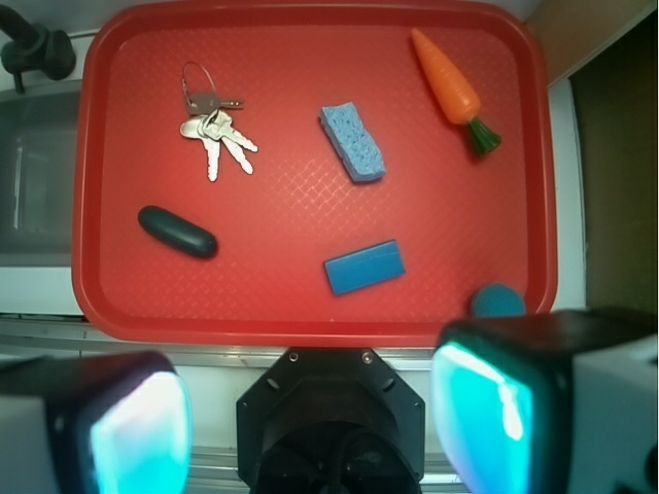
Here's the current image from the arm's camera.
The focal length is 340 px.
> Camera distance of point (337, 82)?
Roughly 11.6 inches
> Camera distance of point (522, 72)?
Roughly 11.6 inches
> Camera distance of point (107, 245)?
Roughly 11.5 inches
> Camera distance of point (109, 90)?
Roughly 11.6 inches
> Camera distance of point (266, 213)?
Roughly 11.5 inches
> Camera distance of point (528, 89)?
Roughly 11.5 inches
